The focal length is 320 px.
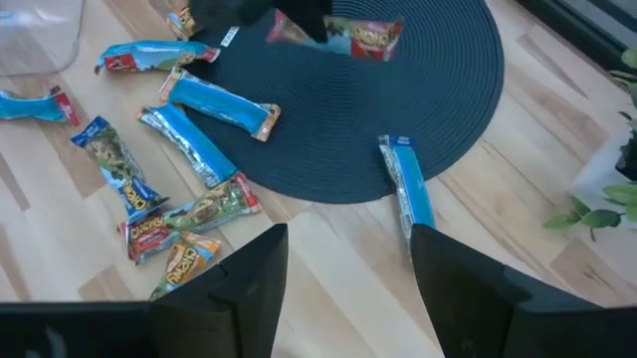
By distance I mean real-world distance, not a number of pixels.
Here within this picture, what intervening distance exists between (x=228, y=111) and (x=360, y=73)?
15.4 cm

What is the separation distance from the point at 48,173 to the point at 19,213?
0.045 metres

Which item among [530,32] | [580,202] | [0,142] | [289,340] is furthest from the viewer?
[530,32]

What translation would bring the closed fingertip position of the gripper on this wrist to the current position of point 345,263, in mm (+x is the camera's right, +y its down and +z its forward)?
(14, 58, 196)

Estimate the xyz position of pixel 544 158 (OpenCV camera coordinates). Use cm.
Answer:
(23.8, -2.4, 33.9)

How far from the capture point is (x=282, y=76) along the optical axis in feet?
1.203

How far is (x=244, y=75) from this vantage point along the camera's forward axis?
367 millimetres

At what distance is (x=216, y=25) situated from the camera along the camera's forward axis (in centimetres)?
20.6

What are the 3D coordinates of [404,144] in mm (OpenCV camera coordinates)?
(85, -37, 327)

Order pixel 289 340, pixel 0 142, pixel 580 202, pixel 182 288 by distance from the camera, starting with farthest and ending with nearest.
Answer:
pixel 0 142
pixel 580 202
pixel 289 340
pixel 182 288

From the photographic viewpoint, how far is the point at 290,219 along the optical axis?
0.318 meters

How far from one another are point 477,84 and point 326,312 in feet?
0.970

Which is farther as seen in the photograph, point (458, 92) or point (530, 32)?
point (530, 32)

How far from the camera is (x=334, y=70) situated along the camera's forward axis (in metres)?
0.369

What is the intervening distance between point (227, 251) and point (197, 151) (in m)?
0.101

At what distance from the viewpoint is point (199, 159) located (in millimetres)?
312

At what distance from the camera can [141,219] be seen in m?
0.297

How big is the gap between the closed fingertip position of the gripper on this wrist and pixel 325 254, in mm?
205

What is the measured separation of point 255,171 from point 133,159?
0.129 metres

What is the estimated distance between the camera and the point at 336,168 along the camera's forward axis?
332 millimetres

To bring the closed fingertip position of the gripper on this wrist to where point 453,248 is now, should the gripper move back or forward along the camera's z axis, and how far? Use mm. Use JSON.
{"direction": "back", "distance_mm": 24}

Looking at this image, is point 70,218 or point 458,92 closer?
point 70,218

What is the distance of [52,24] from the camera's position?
0.388 m

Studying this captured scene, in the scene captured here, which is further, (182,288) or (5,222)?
(5,222)

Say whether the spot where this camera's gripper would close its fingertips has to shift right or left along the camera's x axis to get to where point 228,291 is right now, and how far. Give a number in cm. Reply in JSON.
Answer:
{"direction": "left", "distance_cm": 2.8}

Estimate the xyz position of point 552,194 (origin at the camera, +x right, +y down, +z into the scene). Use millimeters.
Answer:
(237, 13, 327)

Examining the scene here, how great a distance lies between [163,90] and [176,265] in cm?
19.8
